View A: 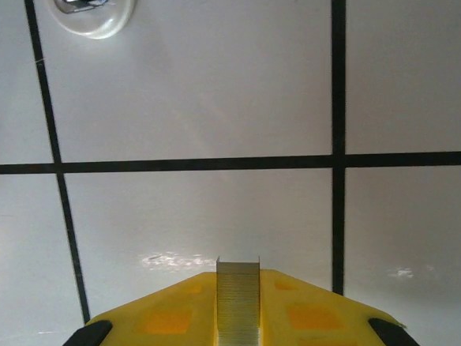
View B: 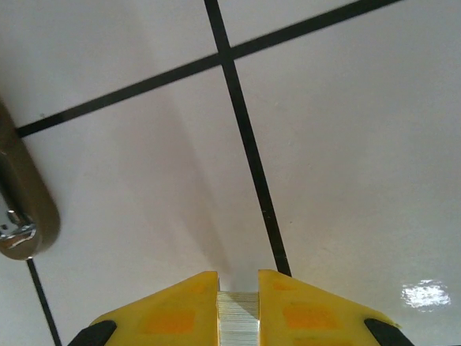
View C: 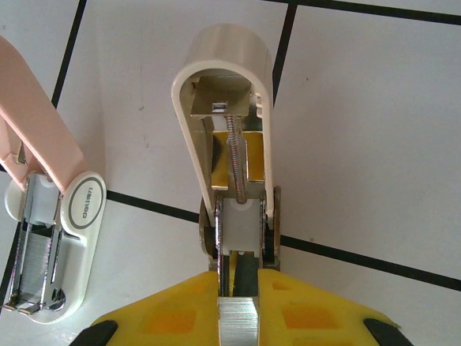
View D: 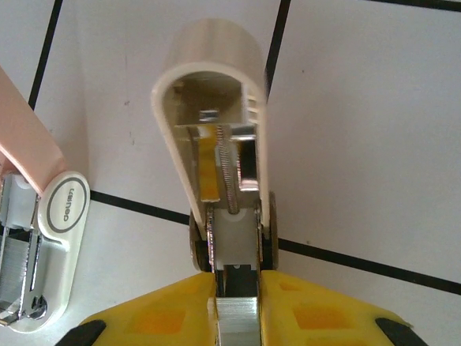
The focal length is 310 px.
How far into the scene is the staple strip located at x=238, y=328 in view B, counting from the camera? 10 centimetres
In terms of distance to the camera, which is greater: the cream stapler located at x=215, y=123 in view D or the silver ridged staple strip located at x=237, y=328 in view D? The silver ridged staple strip
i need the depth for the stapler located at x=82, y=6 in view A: 9 centimetres
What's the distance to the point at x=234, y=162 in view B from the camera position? 10 centimetres
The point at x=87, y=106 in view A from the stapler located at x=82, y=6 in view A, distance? 3 centimetres
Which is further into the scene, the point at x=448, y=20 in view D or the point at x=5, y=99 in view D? The point at x=448, y=20 in view D
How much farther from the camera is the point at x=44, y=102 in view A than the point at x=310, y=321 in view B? 4 centimetres
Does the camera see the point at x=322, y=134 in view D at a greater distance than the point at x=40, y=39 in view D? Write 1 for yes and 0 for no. 0
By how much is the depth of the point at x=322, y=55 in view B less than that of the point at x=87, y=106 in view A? 2 centimetres
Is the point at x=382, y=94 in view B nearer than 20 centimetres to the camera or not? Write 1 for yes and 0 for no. 1
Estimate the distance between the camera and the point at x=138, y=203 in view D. 13 centimetres
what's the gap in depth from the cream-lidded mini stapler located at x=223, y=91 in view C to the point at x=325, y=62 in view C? 6 centimetres
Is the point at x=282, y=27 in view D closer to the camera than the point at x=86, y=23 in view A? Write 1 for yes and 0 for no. 0
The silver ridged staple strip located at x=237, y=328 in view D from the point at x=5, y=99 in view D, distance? 10 centimetres
